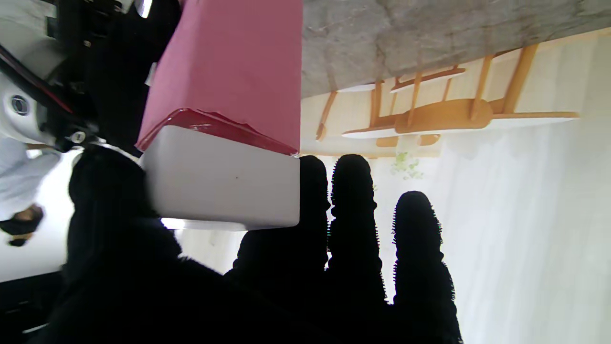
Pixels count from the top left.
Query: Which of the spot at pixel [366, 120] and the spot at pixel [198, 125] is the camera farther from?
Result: spot at pixel [366, 120]
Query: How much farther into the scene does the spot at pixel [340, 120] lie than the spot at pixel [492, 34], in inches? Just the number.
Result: 12.7
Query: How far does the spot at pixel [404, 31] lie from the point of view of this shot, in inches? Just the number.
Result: 14.3
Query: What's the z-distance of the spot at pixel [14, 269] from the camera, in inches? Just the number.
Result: 105.0
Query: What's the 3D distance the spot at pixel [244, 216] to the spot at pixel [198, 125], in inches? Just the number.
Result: 1.3
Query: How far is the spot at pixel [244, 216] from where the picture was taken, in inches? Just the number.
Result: 3.2
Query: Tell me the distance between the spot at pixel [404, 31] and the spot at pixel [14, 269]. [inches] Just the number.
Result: 160.0
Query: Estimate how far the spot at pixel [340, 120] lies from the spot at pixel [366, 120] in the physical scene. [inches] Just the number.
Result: 3.2
